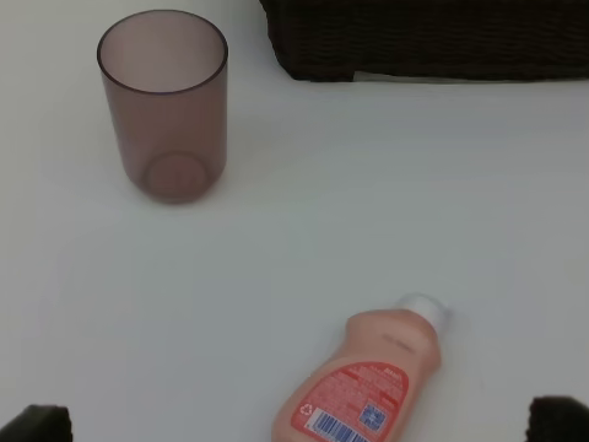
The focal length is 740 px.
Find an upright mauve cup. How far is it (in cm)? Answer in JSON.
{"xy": [165, 104], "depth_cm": 38.4}
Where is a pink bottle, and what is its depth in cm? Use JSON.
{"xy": [361, 399], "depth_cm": 36.2}
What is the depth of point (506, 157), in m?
0.500
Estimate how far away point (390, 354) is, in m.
0.376
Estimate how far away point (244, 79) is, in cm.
53.1
